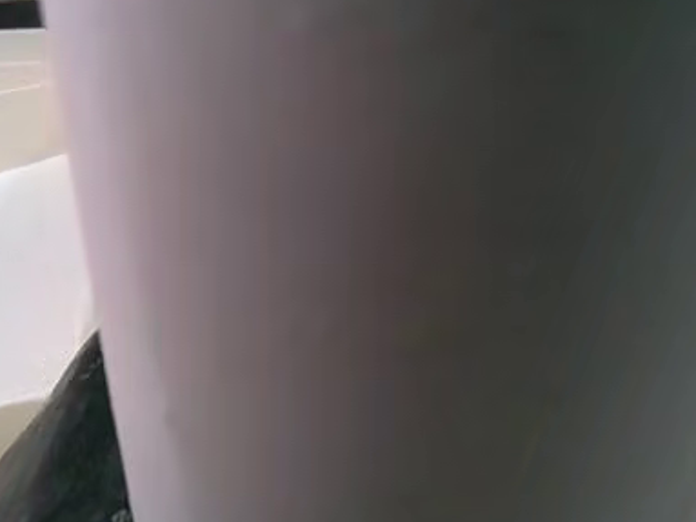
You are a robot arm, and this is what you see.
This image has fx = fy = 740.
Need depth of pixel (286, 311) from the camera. 5.1 cm
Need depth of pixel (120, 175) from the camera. 5.4 cm
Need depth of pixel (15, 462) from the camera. 6.5 cm
